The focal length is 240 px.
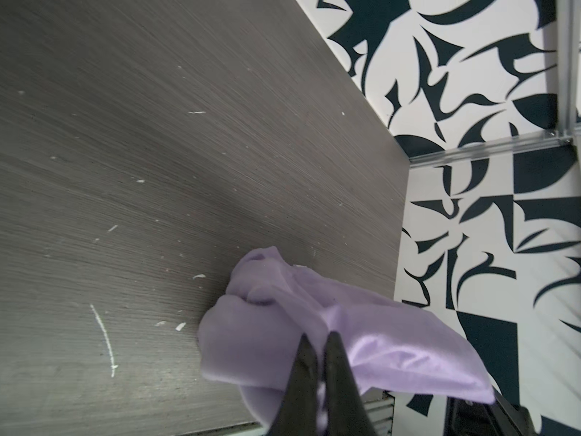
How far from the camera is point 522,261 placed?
570mm

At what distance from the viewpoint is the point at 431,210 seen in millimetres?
786

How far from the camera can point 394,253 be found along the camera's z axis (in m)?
0.731

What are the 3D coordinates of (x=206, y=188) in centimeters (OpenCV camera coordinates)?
(-11.7, -4.0, 35.9)

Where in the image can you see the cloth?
(262, 340)

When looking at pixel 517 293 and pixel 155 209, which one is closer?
pixel 155 209

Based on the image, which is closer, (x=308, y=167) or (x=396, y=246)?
(x=308, y=167)

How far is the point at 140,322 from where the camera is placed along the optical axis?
307mm

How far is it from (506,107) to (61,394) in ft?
3.145

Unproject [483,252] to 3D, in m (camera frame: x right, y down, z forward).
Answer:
(0.551, 0.092, 0.639)

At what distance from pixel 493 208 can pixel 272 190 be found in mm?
668

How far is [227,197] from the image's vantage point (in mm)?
380

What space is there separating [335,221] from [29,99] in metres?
0.467

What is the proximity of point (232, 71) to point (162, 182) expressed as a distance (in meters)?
0.198

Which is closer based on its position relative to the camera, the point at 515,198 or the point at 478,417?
the point at 478,417

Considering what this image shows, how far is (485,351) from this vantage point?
1.876ft

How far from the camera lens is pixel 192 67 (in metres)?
0.350

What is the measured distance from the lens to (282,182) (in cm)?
44.8
